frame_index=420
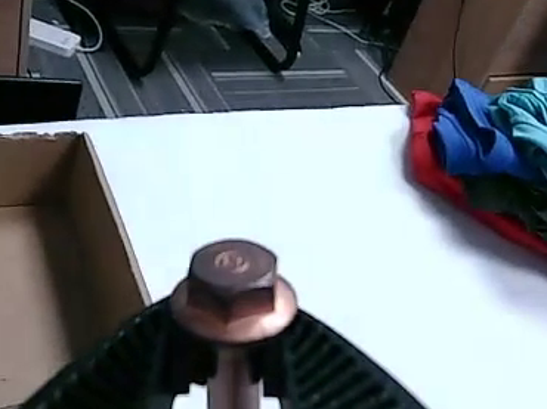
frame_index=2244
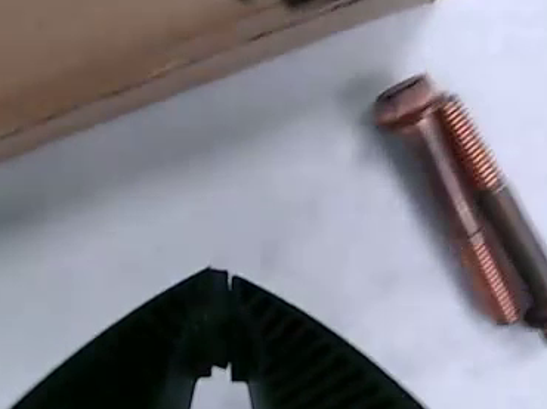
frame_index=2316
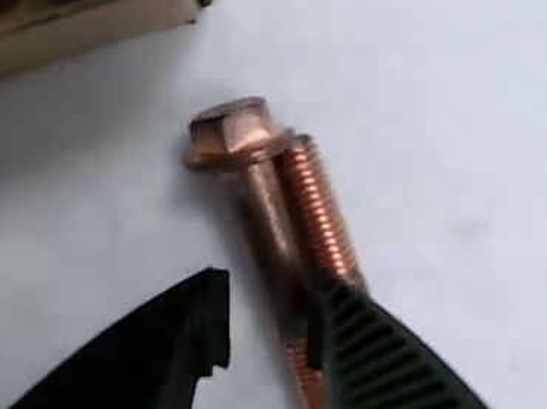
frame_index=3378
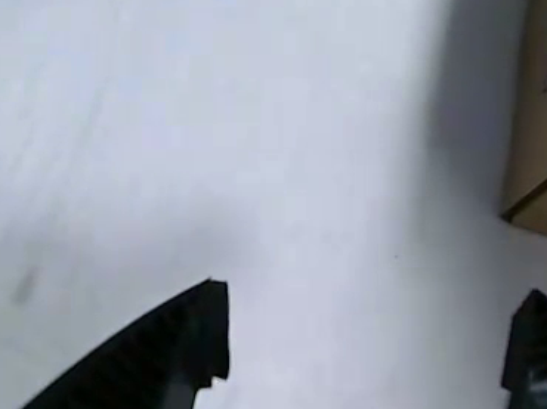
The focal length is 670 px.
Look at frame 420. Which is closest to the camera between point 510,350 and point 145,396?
point 145,396
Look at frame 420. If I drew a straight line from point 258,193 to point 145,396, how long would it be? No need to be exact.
about 351 mm
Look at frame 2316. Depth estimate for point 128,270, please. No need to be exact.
about 137 mm
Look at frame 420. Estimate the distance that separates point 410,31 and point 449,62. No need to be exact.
about 197 mm
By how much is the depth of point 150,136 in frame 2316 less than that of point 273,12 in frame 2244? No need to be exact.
57 mm
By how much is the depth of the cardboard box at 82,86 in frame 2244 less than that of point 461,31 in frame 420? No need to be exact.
1697 mm
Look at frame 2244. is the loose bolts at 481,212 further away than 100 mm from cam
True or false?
true
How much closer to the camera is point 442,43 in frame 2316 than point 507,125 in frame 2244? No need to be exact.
61 mm
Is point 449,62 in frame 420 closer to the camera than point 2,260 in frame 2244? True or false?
false
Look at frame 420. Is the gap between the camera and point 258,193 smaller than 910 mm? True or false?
true
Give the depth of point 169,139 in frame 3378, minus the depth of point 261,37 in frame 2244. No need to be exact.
60 mm
